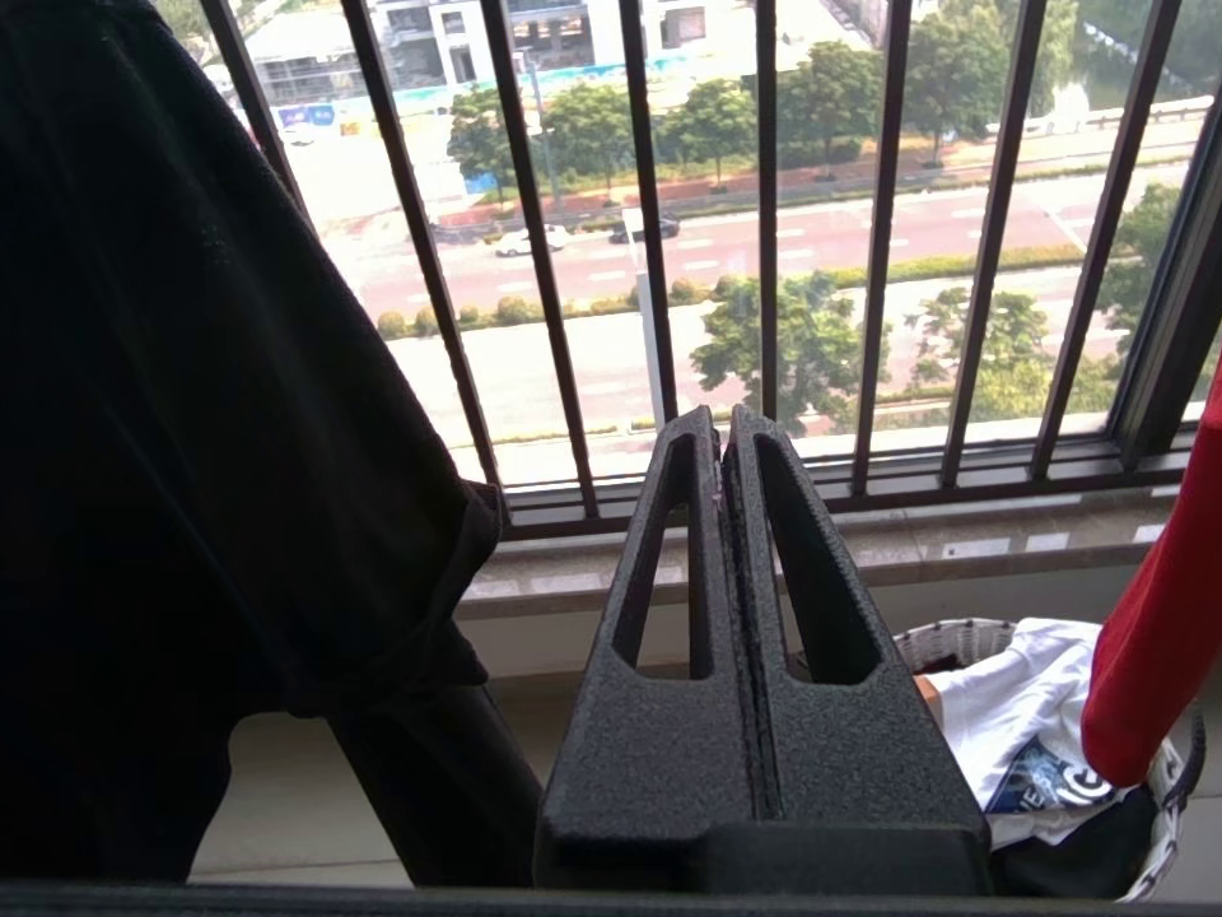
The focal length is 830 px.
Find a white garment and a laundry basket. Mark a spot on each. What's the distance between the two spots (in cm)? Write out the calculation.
White garment: at (1010, 698), depth ≈ 93.8 cm
Laundry basket: at (970, 638), depth ≈ 102.3 cm
Difference in the image plane ≈ 5.3 cm
Depth difference = 102.3 - 93.8 = 8.5 cm
Distance = √(difference in the image plane² + depth difference²) = √(5.3² + 8.5²) = 10.0 cm
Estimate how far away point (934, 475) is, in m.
1.196
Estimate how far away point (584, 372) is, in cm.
111.5
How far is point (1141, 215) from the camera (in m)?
0.991
